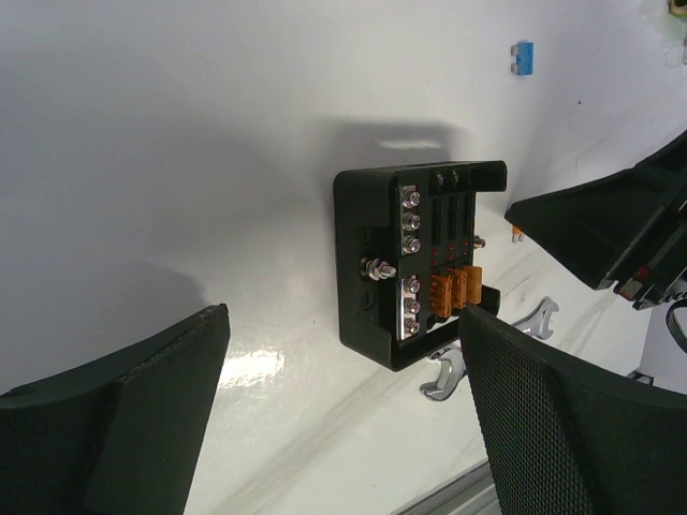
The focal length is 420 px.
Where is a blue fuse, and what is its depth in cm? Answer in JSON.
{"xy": [523, 50], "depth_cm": 25.6}
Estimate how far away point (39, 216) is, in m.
0.118
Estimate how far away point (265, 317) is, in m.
0.173
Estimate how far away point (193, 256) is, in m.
0.149
